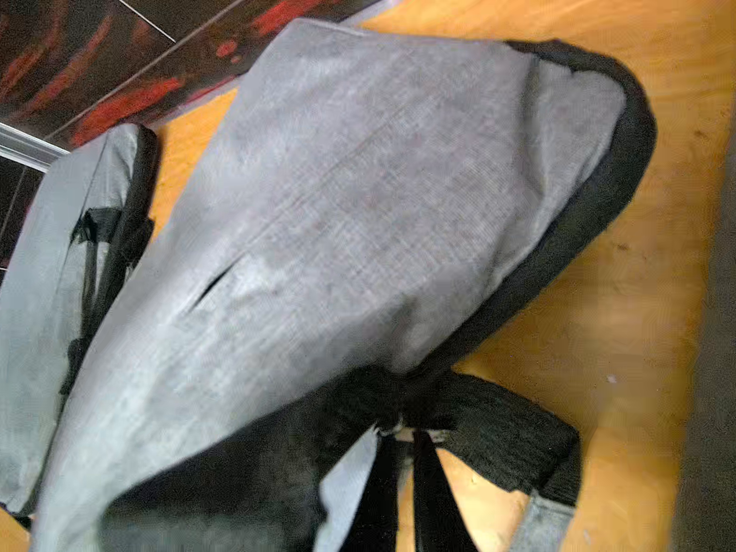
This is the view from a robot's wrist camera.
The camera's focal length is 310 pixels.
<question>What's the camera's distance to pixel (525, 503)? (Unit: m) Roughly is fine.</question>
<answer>0.12 m</answer>
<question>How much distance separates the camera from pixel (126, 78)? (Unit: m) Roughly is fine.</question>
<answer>0.41 m</answer>
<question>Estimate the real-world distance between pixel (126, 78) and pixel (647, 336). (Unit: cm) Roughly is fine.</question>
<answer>56 cm</answer>
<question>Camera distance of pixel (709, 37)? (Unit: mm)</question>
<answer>121 mm</answer>
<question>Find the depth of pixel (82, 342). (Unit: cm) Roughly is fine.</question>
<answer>32 cm</answer>
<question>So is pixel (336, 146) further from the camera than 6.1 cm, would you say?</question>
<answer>Yes</answer>
